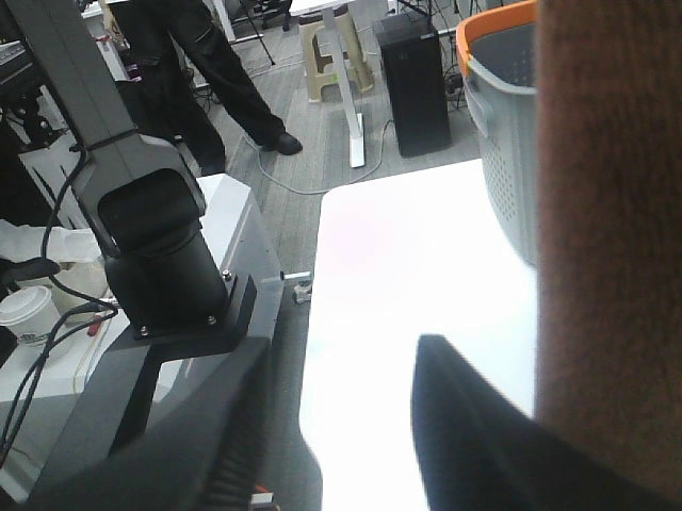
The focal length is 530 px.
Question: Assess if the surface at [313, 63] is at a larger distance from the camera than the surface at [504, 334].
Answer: yes

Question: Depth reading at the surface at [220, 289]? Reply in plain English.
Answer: Relative to the camera, the surface at [220, 289] sits at a depth of 55.3 centimeters.

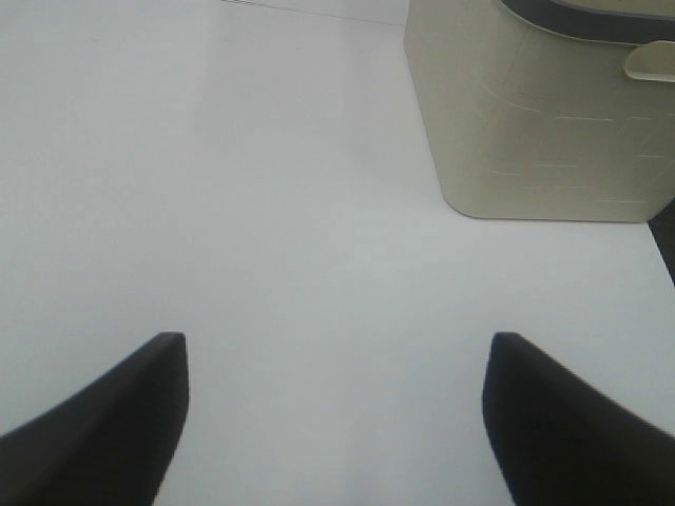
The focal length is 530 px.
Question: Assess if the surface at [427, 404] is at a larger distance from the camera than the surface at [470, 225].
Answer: no

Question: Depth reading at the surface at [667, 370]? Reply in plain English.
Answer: Relative to the camera, the surface at [667, 370] sits at a depth of 39.5 centimeters.

